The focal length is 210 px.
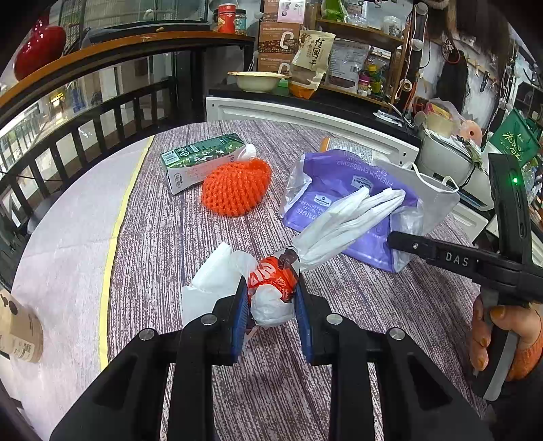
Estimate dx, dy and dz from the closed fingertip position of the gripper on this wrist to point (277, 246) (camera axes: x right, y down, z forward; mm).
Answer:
(5, -15, 87)

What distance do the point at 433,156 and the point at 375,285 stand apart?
0.56 metres

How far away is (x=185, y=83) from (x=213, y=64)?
0.21 m

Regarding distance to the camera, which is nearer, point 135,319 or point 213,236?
point 135,319

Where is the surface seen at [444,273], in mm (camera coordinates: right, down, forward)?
(230, 62, 203)

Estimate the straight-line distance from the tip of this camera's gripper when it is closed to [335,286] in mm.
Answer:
88

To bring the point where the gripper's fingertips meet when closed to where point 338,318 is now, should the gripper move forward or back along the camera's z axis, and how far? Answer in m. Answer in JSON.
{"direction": "back", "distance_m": 0.054}

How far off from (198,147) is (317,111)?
0.49 meters

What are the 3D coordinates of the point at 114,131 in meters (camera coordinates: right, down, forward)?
(-0.940, -0.573, 0.876)

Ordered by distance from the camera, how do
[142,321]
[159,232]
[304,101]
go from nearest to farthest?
[142,321]
[159,232]
[304,101]

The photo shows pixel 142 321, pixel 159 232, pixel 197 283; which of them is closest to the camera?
pixel 197 283

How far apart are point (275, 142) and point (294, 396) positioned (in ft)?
1.32

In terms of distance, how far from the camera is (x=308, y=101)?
22.71 inches

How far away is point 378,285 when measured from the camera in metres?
0.19

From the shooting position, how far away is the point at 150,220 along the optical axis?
22.7 cm

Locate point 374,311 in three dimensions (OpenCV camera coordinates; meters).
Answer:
(0.097, 0.080, 0.172)

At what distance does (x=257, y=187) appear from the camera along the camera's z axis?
22.6cm

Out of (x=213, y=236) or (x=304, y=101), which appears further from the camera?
(x=304, y=101)

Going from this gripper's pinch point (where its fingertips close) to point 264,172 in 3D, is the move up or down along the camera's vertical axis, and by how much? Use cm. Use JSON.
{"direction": "up", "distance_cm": 9.7}

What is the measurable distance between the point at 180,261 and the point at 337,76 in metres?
0.84

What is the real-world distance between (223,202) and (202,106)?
1.22 m

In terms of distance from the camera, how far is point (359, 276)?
198 mm

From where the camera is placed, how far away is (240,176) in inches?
8.77

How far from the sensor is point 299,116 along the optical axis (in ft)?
1.98

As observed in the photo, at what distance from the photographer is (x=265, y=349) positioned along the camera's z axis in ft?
0.48

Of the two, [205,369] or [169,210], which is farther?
[169,210]

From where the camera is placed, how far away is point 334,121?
572 mm
